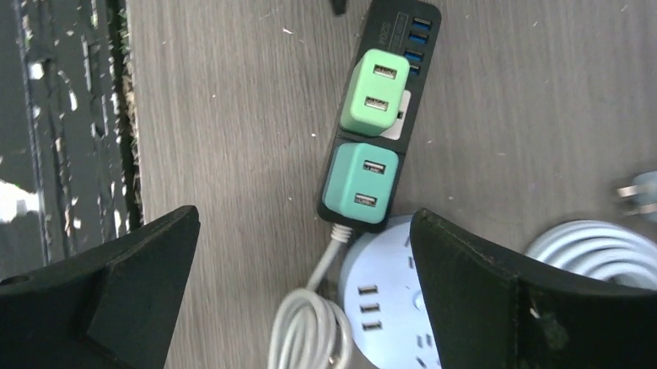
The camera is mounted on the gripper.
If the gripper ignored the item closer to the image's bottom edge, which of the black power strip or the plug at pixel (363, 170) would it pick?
the black power strip

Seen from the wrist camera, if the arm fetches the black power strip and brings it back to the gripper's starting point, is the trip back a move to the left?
yes

